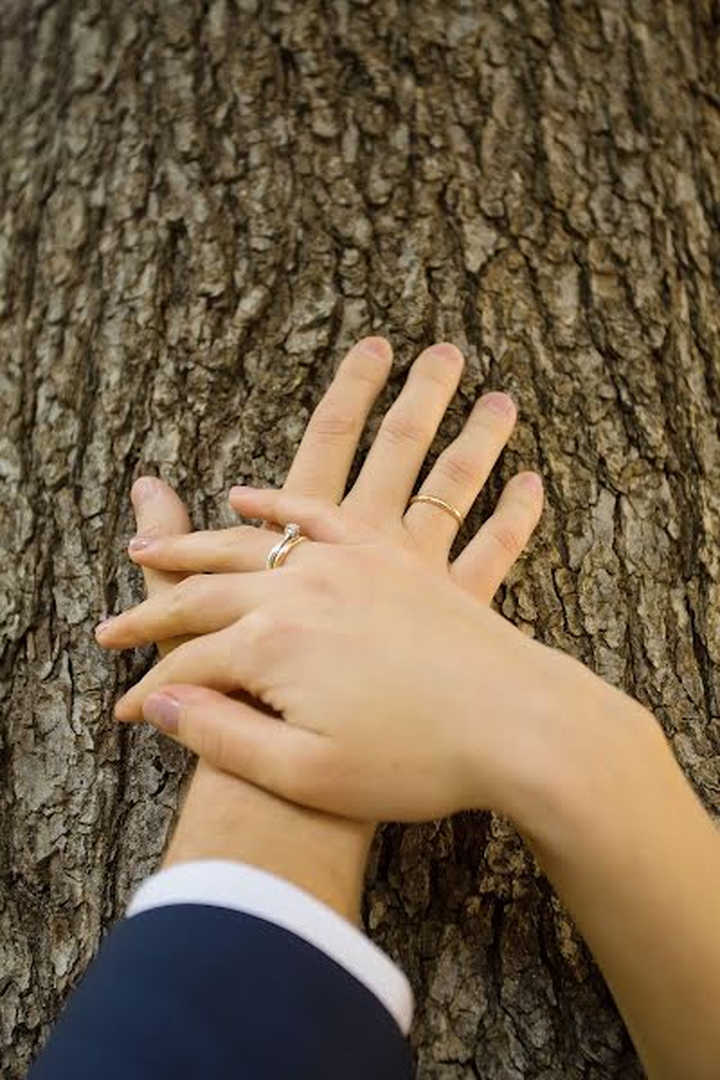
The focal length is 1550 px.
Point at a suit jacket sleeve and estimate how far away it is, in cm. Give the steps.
Position in the image: (220, 1005)
Endpoints: (72, 998), (396, 1023)
Size in the image = √((396 - 72)² + (1023 - 998)²) = 325 px
True size ≈ 10.9 cm
Depth = focal length × true size / size in the image = 1550 × 10.9 / 325 = 52.0 cm
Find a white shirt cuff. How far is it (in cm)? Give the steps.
Position in the image: (287, 917)
Endpoints: (161, 870), (409, 985)
Size in the image = √((409 - 161)² + (985 - 870)²) = 273 px
True size ≈ 9.5 cm
Depth = focal length × true size / size in the image = 1550 × 9.5 / 273 = 53.9 cm
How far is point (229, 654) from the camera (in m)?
0.59
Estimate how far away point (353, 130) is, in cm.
78.4
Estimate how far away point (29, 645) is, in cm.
67.7
